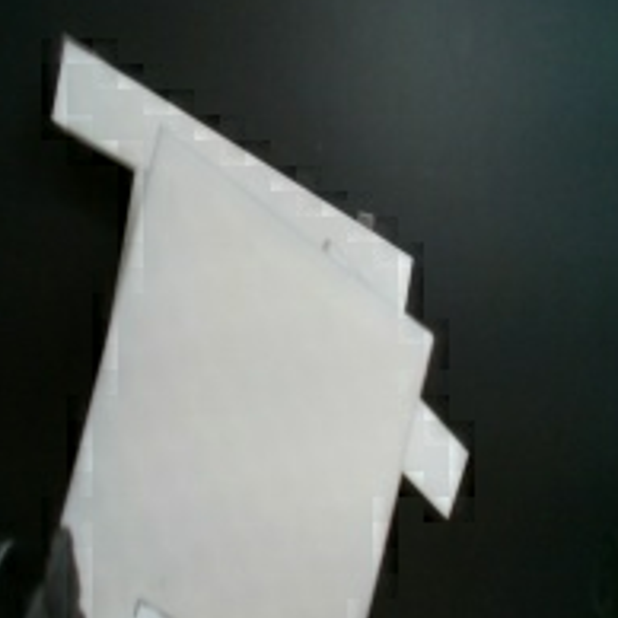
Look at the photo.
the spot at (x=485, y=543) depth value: 30.7 centimeters
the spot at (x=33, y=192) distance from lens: 23.7 centimeters
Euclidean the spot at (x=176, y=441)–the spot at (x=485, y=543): 25.9 centimeters
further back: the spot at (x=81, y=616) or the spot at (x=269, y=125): the spot at (x=269, y=125)
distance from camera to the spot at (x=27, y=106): 23.5 centimeters
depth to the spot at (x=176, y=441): 9.4 centimeters
